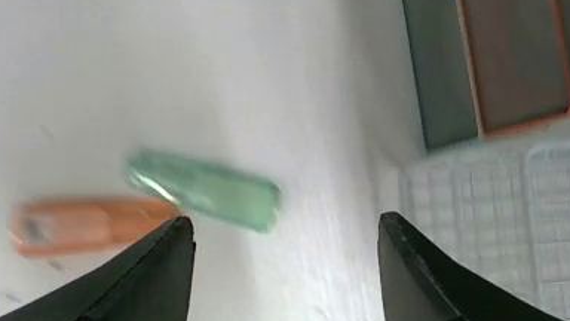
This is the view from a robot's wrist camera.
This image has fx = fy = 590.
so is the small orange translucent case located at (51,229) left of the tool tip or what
Yes.
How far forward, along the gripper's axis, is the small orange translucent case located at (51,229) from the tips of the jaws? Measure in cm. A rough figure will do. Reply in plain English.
Counting only the direction the gripper points, the small orange translucent case located at (51,229) is ahead of the jaw tips by 8 centimetres.
